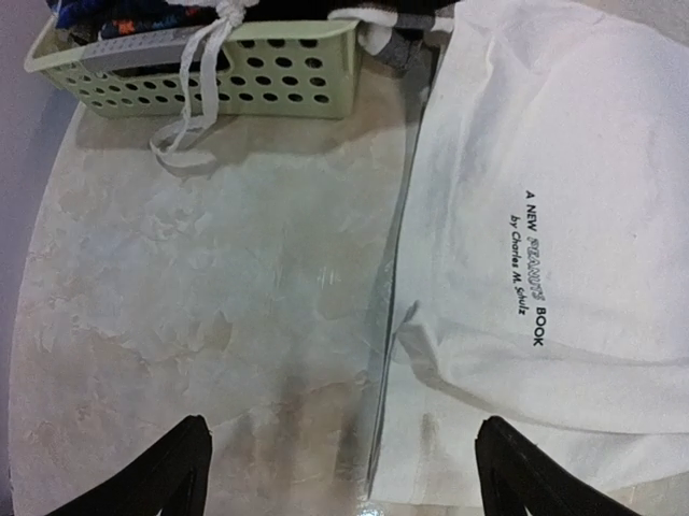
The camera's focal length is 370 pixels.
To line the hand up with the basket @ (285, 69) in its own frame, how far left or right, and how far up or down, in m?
left 0.028 meters and up 0.100 meters

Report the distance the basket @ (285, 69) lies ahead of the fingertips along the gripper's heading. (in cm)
12.4 centimeters

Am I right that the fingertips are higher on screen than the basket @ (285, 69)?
no

